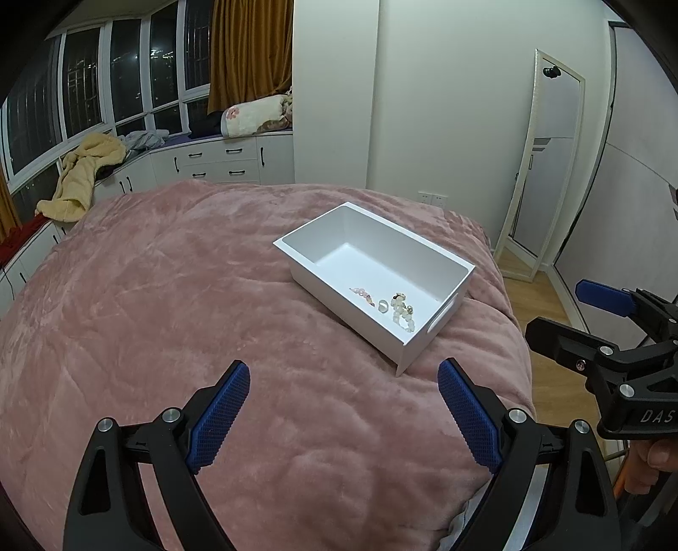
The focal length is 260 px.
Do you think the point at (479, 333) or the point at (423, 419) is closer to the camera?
Pretty sure it's the point at (423, 419).
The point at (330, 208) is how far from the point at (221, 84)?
That's roughly 199.5 cm.
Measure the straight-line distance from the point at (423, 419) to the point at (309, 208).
About 57.2 cm, straight-line.
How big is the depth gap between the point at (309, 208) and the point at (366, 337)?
Around 26.8 cm deeper.
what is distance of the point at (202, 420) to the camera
Around 7.3 cm.
